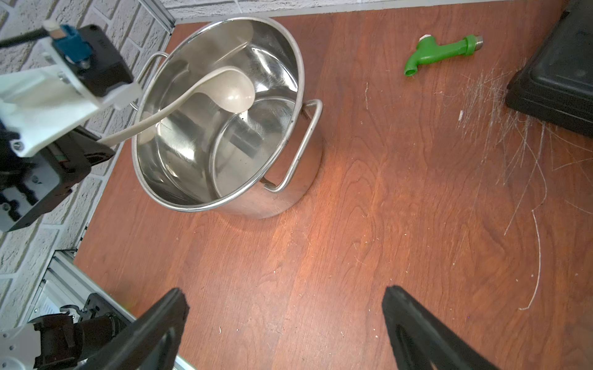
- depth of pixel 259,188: 27 cm.
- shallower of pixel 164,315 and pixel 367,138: Pixel 164,315.
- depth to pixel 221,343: 36 cm.
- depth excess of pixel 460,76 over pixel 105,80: 19 cm.
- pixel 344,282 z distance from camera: 32 cm.
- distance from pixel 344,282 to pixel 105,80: 35 cm.
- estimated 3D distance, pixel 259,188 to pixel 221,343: 28 cm.
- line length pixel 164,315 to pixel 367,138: 36 cm.
